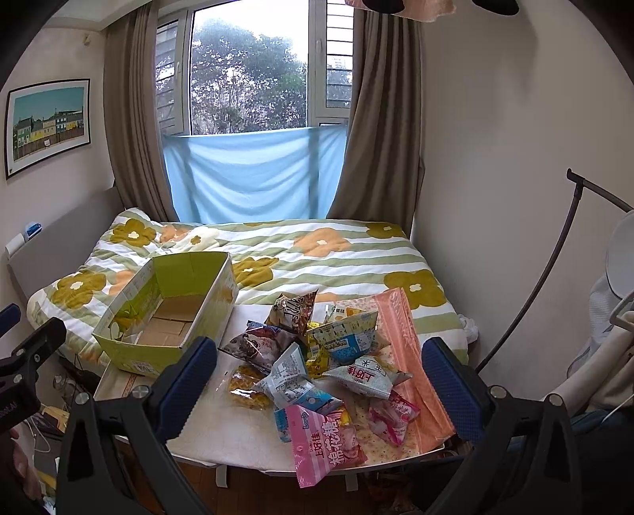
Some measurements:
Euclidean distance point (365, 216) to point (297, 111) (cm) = 86
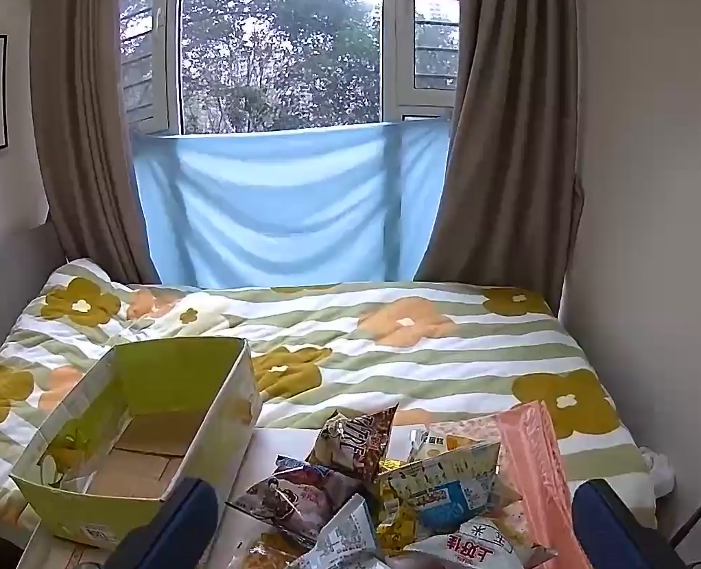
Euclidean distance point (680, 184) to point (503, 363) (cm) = 66
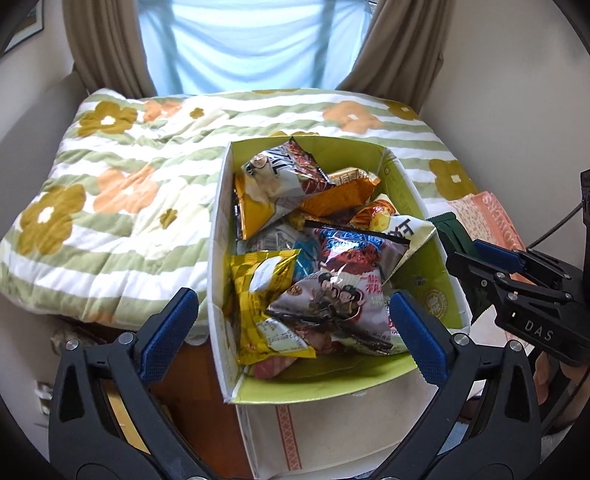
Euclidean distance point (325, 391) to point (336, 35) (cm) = 156
